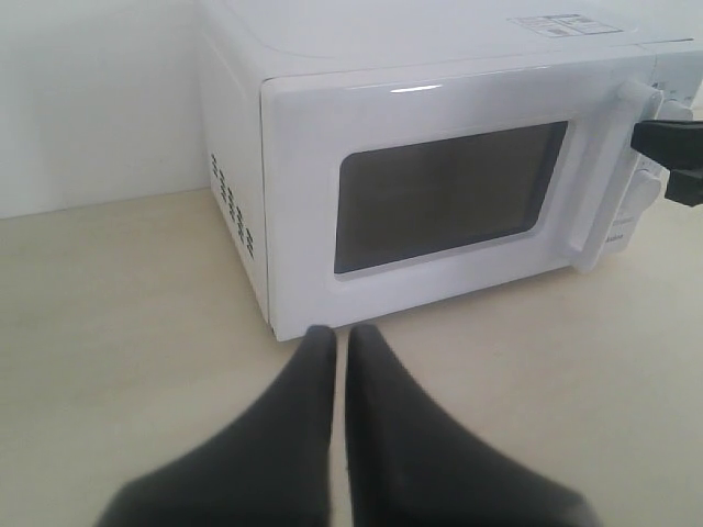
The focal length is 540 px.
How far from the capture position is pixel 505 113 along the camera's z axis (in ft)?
1.420

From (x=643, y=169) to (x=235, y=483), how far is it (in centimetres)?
56.5

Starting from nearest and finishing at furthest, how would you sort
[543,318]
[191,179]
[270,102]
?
[270,102], [543,318], [191,179]

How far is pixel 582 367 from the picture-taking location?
511 mm

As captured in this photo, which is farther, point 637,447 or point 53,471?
point 637,447

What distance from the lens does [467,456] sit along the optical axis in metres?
0.067

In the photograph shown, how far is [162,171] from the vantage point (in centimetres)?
68.3

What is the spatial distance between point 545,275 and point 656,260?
5.78 inches

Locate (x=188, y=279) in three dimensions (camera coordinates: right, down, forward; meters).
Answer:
(-0.173, 0.043, 0.582)

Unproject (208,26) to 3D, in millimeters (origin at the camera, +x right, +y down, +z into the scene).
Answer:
(-133, -200, 512)

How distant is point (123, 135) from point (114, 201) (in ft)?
0.305

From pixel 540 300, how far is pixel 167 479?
22.52 inches

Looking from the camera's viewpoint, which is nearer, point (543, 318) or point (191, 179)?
point (543, 318)

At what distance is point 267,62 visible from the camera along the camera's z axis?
0.396 metres

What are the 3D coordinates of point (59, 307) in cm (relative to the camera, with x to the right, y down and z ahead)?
(-28.8, 6.8, 54.2)

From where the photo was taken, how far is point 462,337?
534mm

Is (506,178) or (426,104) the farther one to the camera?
(506,178)

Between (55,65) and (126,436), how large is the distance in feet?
1.255

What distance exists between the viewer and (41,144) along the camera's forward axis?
0.605 metres

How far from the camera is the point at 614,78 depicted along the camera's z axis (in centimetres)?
46.2

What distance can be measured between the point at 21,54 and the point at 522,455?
59.7 centimetres

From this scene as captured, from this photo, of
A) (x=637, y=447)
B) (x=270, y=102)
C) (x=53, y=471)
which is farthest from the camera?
(x=637, y=447)

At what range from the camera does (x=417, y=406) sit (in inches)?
3.22
